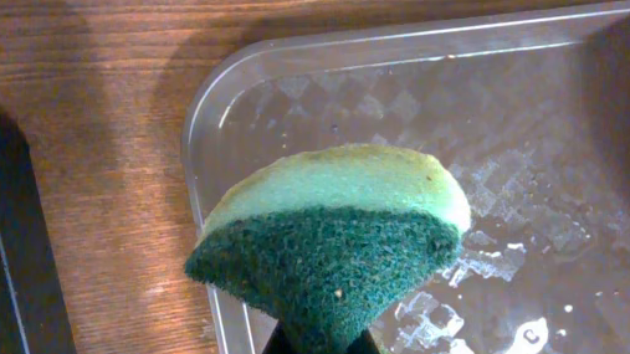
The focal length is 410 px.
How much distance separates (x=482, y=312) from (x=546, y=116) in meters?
0.113

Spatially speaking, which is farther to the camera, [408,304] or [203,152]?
[408,304]

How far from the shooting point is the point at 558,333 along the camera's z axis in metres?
0.230

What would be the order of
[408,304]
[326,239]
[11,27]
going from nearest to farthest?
1. [326,239]
2. [11,27]
3. [408,304]

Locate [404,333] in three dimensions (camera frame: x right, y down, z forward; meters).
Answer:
(0.050, 0.087, 0.221)

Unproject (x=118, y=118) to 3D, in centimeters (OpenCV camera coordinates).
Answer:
(-9.1, -2.7, 19.0)

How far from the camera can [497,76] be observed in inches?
8.01

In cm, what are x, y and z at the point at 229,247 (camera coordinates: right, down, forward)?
(-1.6, 1.3, 7.5)

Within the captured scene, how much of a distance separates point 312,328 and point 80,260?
17.2 centimetres

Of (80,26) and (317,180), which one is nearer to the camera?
(317,180)

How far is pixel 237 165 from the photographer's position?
0.649 feet

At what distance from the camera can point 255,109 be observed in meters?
0.194

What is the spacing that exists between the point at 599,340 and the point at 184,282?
0.242 metres

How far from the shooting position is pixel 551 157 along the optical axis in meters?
0.213

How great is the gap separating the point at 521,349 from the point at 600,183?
0.105 m

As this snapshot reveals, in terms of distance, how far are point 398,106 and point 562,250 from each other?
0.126m

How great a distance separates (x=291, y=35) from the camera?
0.629 ft

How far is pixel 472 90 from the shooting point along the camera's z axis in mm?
203

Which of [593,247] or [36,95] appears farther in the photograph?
[593,247]

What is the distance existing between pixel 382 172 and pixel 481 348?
19.7 cm

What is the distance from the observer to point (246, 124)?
0.640 feet

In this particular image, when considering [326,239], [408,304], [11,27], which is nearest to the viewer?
[326,239]

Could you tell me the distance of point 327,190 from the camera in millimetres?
74
